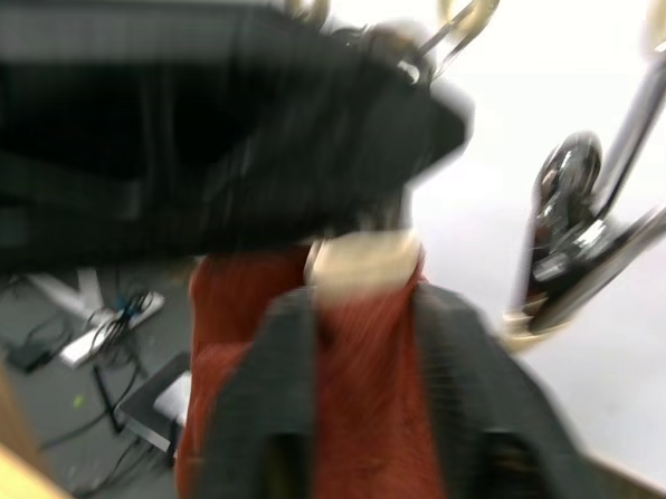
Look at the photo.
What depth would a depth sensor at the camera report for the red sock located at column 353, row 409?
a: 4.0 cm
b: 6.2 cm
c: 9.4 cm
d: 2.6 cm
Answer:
c: 9.4 cm
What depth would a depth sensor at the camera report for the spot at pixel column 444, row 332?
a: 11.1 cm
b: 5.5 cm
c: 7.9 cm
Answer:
c: 7.9 cm
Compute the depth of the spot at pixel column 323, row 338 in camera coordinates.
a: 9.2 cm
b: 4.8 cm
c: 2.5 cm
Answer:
a: 9.2 cm
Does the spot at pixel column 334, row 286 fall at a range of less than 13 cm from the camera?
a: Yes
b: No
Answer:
a: Yes
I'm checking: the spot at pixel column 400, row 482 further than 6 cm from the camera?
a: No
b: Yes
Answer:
b: Yes
